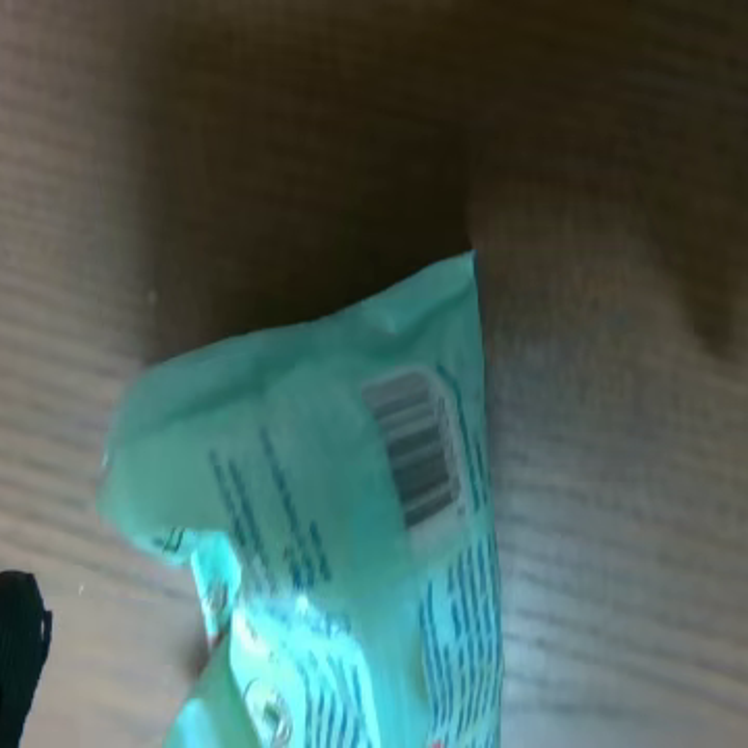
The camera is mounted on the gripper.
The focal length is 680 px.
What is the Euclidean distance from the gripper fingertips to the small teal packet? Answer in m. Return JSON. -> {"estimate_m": 0.023}
